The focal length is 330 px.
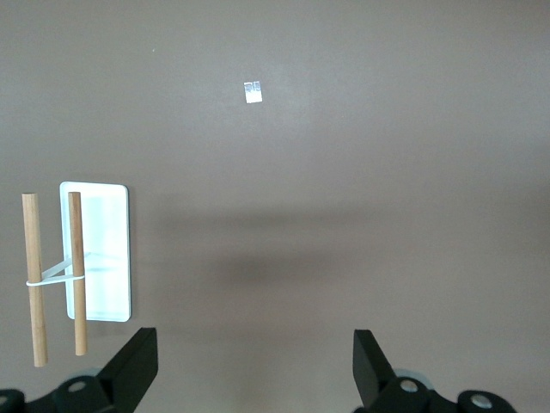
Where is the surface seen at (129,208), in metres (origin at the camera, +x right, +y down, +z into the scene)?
(-0.248, -0.003, 0.555)

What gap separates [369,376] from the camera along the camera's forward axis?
121 millimetres

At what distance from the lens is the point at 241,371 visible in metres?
0.615

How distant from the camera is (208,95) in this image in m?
0.524

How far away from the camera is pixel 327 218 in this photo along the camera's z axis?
22.22 inches

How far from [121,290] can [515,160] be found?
703 millimetres

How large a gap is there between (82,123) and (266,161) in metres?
0.301

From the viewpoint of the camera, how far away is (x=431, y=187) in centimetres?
55.7

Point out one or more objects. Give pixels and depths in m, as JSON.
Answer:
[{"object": "tray", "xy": [97, 249], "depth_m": 0.560}]

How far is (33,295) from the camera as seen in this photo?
42.9cm

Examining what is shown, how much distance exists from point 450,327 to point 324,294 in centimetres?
24.4

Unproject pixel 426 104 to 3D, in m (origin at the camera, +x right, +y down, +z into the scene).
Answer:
(0.240, -0.170, 0.532)

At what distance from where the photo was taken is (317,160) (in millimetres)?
546

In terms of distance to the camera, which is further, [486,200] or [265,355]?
[265,355]

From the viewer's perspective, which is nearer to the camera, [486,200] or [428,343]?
[486,200]

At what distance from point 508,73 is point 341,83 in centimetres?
26.7

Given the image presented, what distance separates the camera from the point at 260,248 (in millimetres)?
572

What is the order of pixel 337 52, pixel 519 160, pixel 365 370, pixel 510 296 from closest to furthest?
1. pixel 365 370
2. pixel 337 52
3. pixel 519 160
4. pixel 510 296
